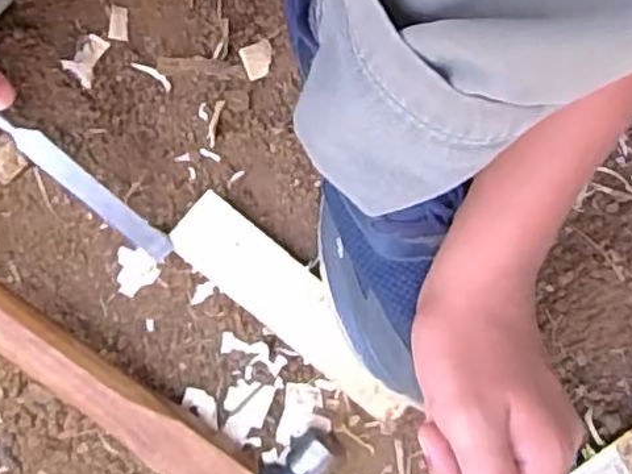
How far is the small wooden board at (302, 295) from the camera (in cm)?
42.7
